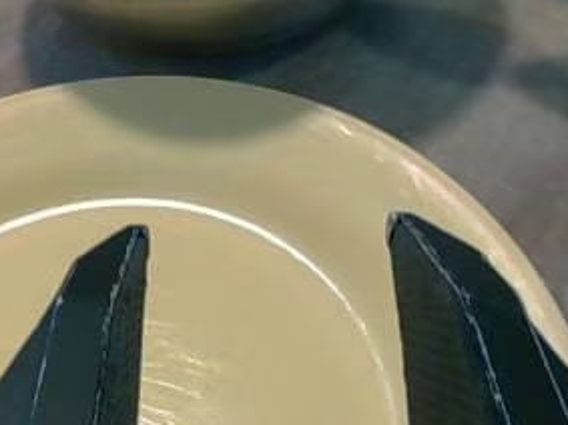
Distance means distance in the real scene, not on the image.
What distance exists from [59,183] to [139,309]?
136 millimetres

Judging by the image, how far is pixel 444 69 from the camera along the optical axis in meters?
0.259

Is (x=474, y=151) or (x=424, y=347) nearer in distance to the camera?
(x=424, y=347)

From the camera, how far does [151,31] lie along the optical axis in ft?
0.802

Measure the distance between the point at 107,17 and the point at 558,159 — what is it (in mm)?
136

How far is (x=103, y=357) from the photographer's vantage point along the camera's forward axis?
0.078 m

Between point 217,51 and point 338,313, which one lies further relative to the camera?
point 217,51

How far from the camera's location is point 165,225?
21.7cm

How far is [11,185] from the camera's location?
222 mm

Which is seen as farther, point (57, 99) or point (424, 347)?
point (57, 99)

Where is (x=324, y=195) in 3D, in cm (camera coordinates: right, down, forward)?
(1.0, -0.5, 21.2)

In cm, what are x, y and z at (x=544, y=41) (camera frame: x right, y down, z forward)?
(8.2, -5.5, 26.6)

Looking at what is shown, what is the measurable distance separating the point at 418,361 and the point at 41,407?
43 mm

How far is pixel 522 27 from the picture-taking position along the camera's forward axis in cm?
27.1

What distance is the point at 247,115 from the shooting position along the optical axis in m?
0.224

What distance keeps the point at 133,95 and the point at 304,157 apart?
2.07 inches

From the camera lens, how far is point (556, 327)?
0.591 ft

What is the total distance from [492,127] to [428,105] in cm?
2.0

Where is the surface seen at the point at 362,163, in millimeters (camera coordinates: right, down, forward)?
(20, -13, 212)

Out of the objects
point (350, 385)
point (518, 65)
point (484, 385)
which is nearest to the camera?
point (484, 385)

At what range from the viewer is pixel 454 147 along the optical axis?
0.237 metres

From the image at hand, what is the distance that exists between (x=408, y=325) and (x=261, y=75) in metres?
0.174

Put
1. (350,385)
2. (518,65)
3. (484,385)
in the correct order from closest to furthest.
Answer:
(484,385), (350,385), (518,65)
